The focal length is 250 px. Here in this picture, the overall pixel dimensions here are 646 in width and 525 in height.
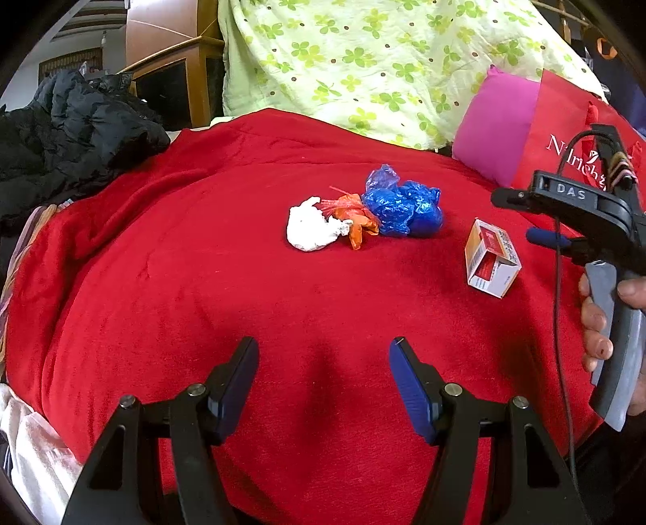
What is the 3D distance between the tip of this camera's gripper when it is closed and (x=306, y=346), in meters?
0.075

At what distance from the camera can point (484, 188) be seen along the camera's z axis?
0.451m

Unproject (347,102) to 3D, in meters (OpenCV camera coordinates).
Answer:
(0.091, -0.622, 0.724)

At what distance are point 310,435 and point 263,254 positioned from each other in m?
0.198

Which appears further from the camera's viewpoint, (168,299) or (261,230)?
(261,230)

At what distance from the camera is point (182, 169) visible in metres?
0.445

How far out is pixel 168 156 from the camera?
487mm

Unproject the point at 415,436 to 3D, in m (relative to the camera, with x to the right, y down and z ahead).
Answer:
(0.069, 0.119, 0.148)

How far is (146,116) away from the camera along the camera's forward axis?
1.727ft

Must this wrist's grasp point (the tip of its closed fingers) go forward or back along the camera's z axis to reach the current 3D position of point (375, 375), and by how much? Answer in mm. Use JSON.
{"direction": "forward", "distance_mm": 52}

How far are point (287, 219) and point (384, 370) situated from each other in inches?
9.19

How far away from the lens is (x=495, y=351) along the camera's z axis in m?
0.186

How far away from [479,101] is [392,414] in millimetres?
791

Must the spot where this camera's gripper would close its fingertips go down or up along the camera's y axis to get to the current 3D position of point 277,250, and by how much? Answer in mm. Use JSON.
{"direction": "up", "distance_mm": 65}

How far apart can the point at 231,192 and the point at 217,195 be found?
2.5cm

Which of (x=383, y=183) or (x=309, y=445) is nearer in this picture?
(x=309, y=445)

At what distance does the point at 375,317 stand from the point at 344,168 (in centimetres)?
35.9

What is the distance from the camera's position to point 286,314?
0.222m

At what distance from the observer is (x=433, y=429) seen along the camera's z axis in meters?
0.062

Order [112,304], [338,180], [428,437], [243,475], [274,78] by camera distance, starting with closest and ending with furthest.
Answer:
1. [428,437]
2. [243,475]
3. [112,304]
4. [338,180]
5. [274,78]

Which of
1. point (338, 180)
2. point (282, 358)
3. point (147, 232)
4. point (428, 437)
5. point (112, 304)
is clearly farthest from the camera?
point (338, 180)

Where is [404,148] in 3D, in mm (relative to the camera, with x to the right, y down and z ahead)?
(249, -391, 655)

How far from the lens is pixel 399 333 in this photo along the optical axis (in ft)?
0.678

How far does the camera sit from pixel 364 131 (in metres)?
0.738

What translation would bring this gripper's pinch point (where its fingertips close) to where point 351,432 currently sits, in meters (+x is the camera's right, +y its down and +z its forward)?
(0.022, 0.078, 0.024)

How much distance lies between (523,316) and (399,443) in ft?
0.650

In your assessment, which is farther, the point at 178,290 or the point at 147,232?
the point at 147,232
